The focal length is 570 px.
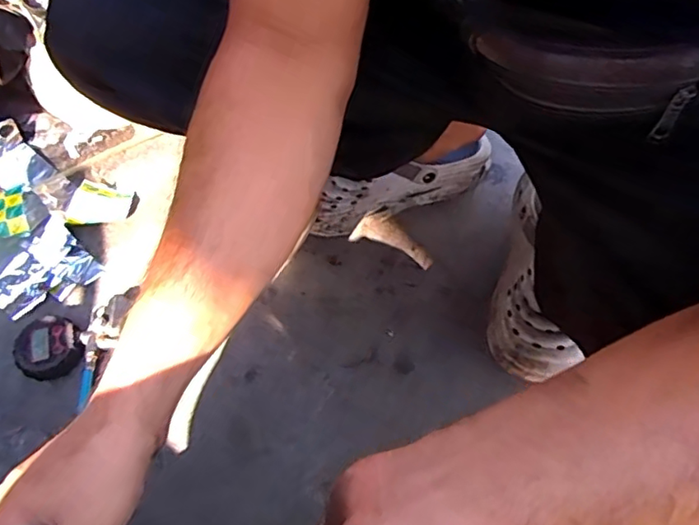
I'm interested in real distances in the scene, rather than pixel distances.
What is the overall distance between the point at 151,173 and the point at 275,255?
0.484 m

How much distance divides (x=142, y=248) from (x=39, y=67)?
360 mm

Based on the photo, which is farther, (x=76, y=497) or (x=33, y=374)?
(x=33, y=374)

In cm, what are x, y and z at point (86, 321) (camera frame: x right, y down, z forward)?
(-31.8, 7.1, 66.0)

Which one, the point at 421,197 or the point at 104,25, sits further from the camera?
the point at 421,197

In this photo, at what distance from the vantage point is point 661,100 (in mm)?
377

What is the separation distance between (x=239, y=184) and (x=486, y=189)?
52.7 centimetres

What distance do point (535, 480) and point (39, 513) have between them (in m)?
0.258

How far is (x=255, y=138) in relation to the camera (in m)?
0.347

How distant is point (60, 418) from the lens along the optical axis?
61.3cm

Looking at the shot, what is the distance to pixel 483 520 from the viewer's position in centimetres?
25.2

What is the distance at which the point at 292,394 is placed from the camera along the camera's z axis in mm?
638

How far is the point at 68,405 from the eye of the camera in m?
0.618

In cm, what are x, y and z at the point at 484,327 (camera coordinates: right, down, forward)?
(15.9, 7.6, 71.1)

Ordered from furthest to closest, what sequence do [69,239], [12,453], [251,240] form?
[69,239], [12,453], [251,240]

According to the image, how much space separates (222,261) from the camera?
34.8cm

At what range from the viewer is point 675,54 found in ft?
1.143

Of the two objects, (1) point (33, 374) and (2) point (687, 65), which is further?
(1) point (33, 374)

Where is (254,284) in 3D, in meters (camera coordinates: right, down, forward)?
(-0.063, 0.014, 0.366)

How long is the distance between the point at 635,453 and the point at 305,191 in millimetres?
226

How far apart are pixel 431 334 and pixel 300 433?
0.193m

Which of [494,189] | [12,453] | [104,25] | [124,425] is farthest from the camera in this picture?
[494,189]

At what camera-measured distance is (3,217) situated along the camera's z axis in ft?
2.261
